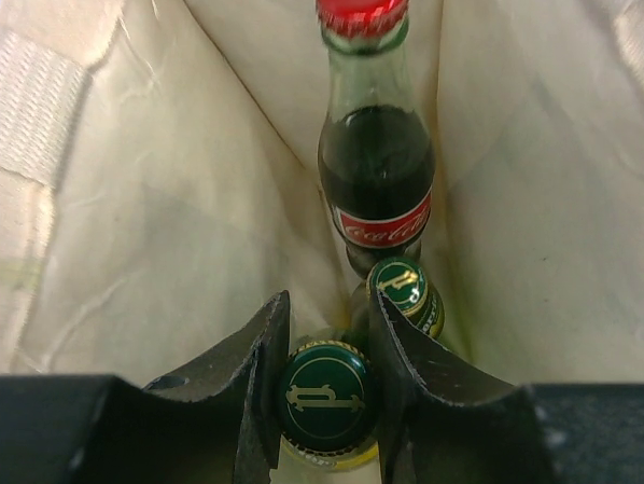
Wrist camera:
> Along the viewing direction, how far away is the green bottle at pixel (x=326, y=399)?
about 104 mm
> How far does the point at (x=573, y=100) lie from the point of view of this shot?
about 143 mm
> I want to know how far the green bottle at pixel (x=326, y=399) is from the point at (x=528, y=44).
about 149 mm
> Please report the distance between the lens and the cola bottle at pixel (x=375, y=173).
about 192 mm
